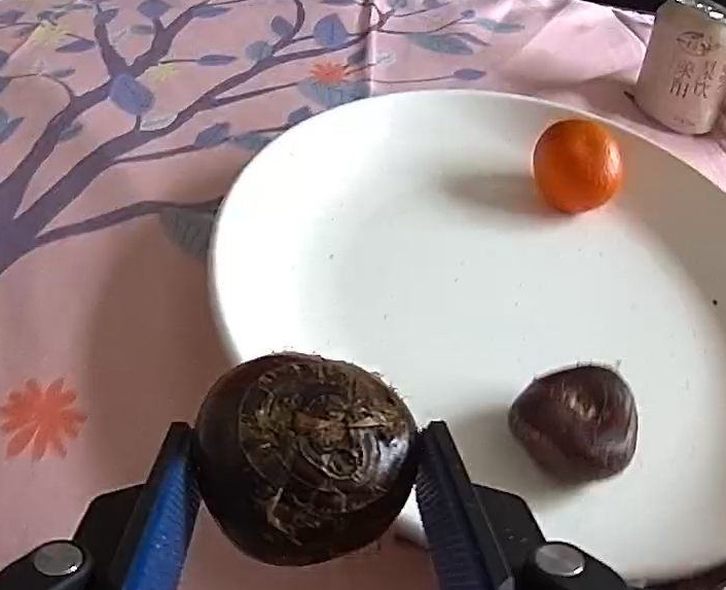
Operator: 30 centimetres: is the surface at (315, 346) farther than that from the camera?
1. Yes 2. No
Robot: 2
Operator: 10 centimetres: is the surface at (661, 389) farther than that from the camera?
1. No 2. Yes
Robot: 2
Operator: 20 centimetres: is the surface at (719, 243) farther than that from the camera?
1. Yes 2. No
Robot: 1
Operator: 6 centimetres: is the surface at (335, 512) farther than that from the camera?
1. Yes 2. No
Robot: 1
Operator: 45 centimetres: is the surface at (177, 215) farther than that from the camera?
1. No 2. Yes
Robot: 1
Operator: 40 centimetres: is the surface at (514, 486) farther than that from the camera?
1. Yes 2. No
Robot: 2
